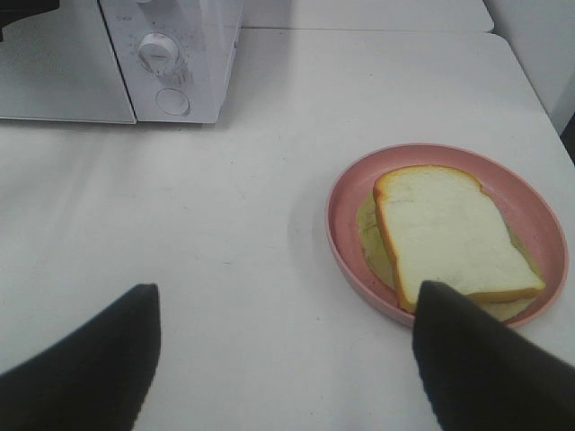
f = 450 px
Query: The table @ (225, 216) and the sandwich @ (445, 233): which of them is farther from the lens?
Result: the table
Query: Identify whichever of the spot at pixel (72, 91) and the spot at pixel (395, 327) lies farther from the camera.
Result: the spot at pixel (72, 91)
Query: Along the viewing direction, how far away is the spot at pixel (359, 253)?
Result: 0.408 metres
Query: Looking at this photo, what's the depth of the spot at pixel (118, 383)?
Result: 0.092 metres
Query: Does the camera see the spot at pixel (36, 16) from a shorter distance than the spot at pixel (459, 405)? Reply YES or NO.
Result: NO
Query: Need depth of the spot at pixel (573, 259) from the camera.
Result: 0.420 metres
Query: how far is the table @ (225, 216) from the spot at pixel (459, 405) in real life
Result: 0.369 metres
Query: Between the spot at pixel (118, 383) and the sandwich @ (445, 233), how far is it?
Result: 0.327 metres
